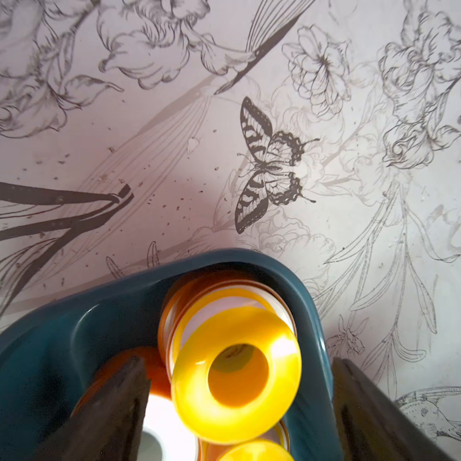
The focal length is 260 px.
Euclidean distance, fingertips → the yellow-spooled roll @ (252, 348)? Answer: About 22mm
